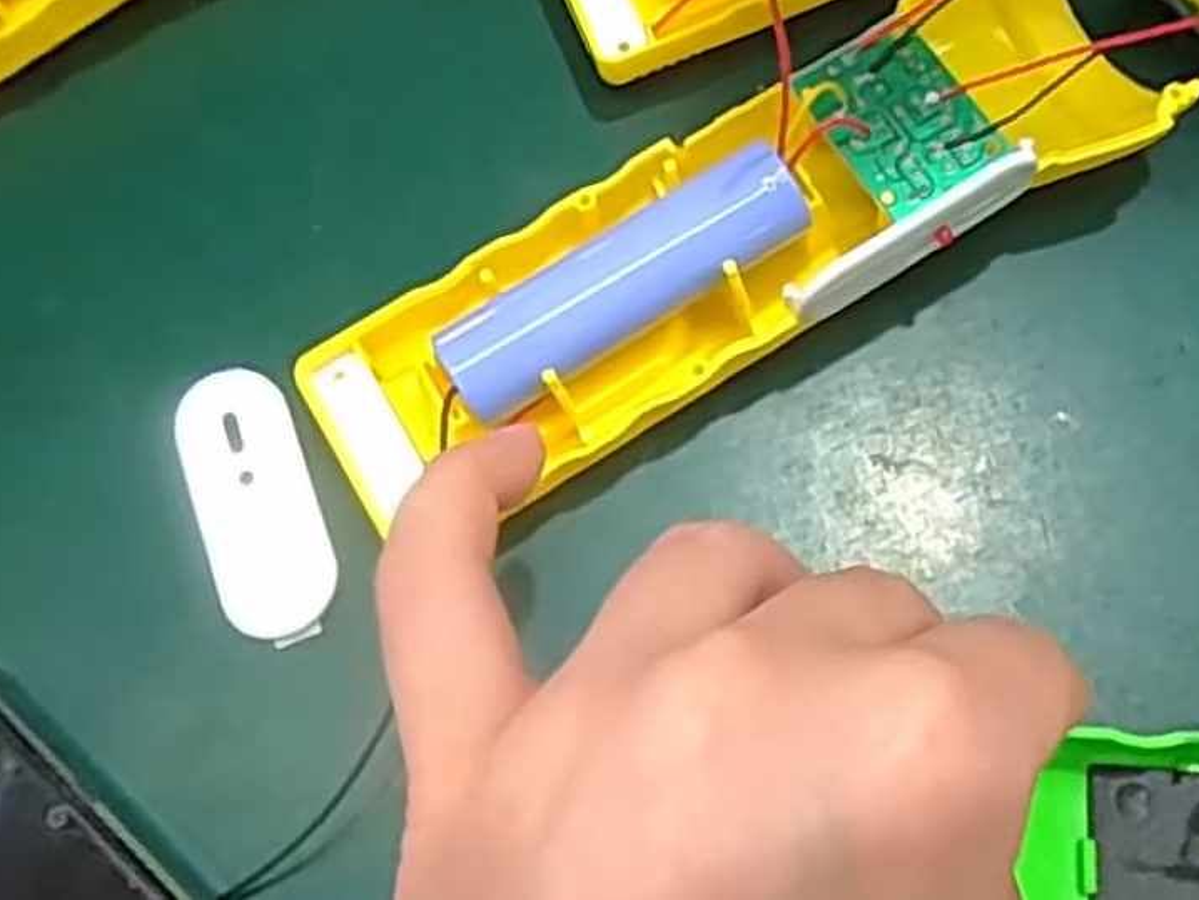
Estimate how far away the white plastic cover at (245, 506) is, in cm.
22.1
